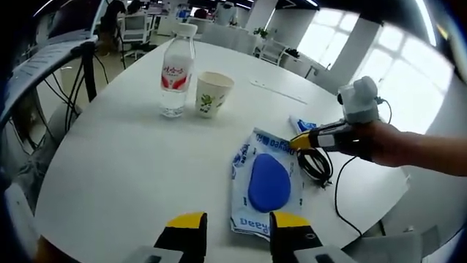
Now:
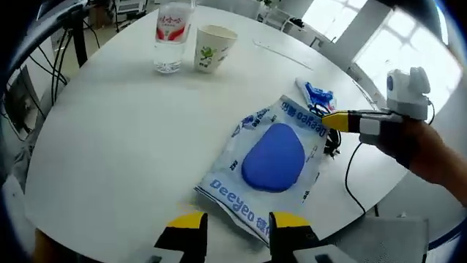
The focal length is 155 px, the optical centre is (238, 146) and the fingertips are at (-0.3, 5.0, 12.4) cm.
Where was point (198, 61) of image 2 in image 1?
[199, 107]
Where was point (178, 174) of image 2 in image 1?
[185, 207]
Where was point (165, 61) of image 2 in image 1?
[170, 106]
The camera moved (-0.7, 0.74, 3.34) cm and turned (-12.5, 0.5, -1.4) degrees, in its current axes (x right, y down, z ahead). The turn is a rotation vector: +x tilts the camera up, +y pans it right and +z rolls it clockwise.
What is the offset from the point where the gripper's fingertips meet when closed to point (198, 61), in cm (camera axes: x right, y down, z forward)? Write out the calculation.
Match in image 1: (199, 107)
Lens distortion: too large to triangulate
Depth ≈ 24.0 cm
Right of the camera ≈ -7.2 cm
Down from the camera ≈ -15.0 cm
From the fingertips = (right, down, depth) − fingertips = (-7.2, -15.0, 24.0) − (-0.3, 5.0, 12.4) = (-6.9, -20.0, 11.6) cm
Between the fingers? no
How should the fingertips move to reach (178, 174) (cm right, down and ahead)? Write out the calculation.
Match in image 1: (185, 207)
Lens distortion: small
With the camera's turn undone = (185, 207) rotated by (12.5, -0.5, 1.4) degrees = (186, 169)
Parallax in x = 186 − 178 = 8 px, too small to triangulate
Depth ≈ 15.3 cm
Right of the camera ≈ -6.3 cm
Down from the camera ≈ 3.0 cm
From the fingertips = (right, down, depth) − fingertips = (-6.3, 3.0, 15.3) − (-0.3, 5.0, 12.4) = (-6.0, -2.0, 2.9) cm
Between the fingers? no
